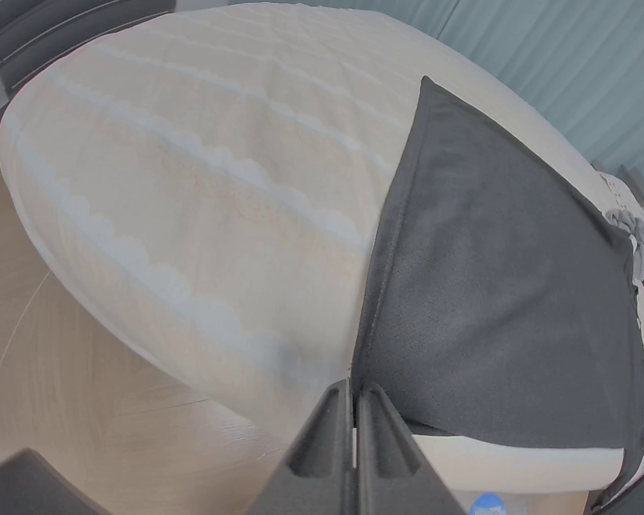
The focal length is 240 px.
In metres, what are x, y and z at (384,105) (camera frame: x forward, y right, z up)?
(0.223, 0.064, 0.165)

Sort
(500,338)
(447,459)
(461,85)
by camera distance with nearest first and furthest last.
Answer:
(447,459)
(500,338)
(461,85)

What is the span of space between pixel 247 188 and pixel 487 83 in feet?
2.803

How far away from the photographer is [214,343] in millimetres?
99

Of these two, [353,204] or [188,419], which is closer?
[353,204]

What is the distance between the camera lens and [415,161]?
0.590 ft

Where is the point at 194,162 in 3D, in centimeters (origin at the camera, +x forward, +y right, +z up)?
(13.2, -7.9, 5.8)

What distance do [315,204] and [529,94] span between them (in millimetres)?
1730

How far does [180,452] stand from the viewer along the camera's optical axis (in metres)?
0.353

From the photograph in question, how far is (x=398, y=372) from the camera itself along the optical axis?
0.108 m

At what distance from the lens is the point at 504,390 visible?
0.364 ft

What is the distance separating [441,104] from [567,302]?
28.1 centimetres

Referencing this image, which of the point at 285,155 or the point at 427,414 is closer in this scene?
the point at 427,414

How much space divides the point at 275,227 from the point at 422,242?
9.0 centimetres

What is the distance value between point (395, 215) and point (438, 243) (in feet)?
0.113

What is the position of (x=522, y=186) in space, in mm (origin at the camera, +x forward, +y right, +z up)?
(206, 226, 85)

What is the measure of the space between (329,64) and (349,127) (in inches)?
5.65

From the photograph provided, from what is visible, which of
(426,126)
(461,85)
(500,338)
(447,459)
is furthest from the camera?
(461,85)

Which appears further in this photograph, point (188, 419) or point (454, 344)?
point (188, 419)

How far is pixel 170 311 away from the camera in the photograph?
0.101 m

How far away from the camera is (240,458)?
1.223ft

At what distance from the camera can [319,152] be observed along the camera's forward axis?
16.0cm

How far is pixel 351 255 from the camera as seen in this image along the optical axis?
0.128m
